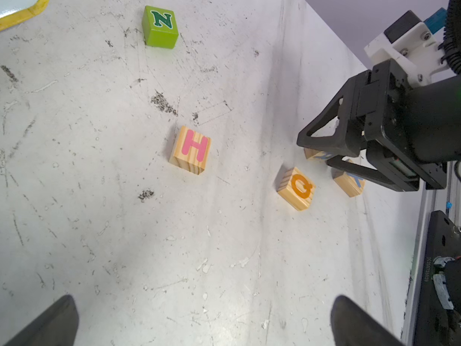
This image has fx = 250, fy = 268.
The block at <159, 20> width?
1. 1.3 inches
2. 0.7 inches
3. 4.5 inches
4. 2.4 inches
1
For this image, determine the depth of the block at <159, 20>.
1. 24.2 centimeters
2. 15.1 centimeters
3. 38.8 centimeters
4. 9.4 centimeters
1
